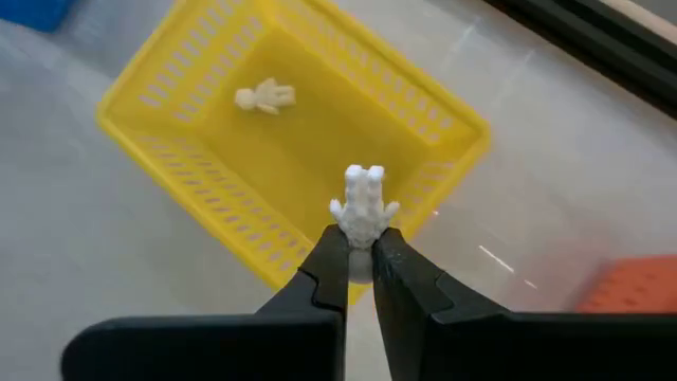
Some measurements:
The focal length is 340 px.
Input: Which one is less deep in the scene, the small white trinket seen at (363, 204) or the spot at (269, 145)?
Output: the small white trinket seen at (363, 204)
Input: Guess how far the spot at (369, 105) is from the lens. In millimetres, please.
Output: 198 mm
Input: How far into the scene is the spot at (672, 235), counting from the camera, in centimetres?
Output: 18.2 cm
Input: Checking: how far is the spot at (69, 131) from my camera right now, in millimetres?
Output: 233 mm
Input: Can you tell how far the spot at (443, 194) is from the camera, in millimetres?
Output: 143 mm
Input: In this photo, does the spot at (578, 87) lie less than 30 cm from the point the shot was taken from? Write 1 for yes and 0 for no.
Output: 1
